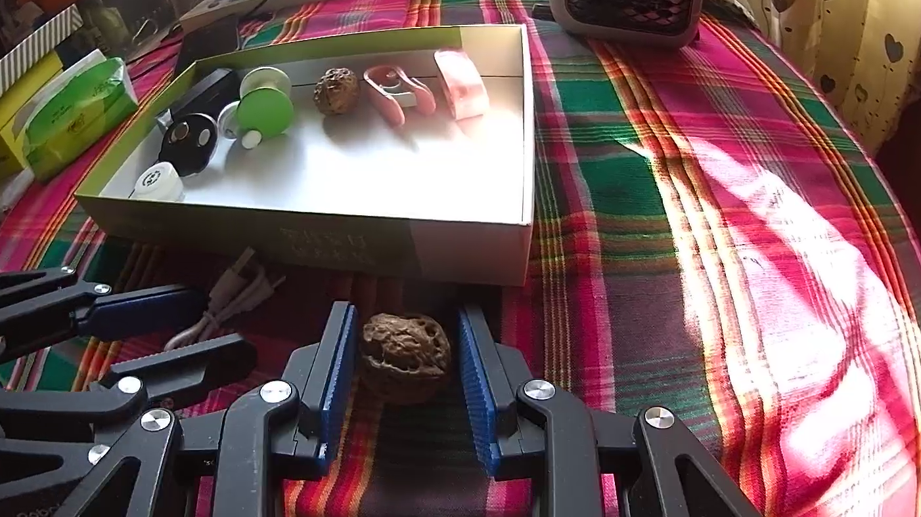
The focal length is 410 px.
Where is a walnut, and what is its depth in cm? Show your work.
Position in the image: (406, 353)
Edges: (360, 359), (450, 359)
Size in the image = 450 − 360 = 90 px
Actual size ≈ 2.6 cm
Distance = focal length × actual size ÷ size in the image = 410 × 2.6 ÷ 90 = 11.8 cm
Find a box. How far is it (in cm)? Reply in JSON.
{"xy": [435, 197], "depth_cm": 17.8}
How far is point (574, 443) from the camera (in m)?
0.06
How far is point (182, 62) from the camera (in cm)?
35.5
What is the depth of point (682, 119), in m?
0.19
